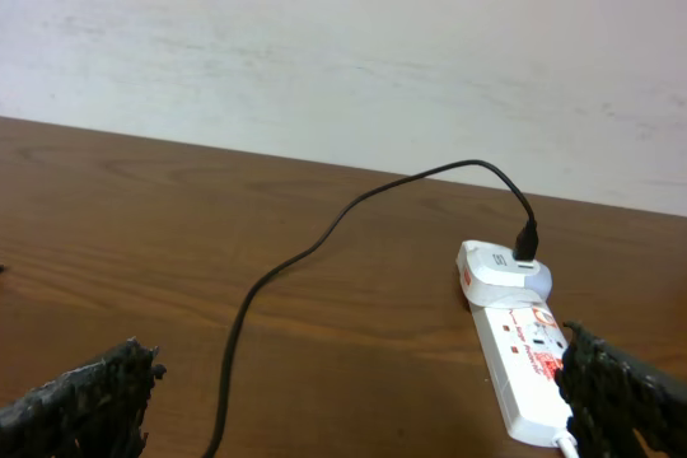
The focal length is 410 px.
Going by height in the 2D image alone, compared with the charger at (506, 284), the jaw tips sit lower.
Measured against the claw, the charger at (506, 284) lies right.
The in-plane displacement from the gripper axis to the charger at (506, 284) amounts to 12.8cm right and 10.9cm down.
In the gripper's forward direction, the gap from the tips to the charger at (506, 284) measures 21.2cm.
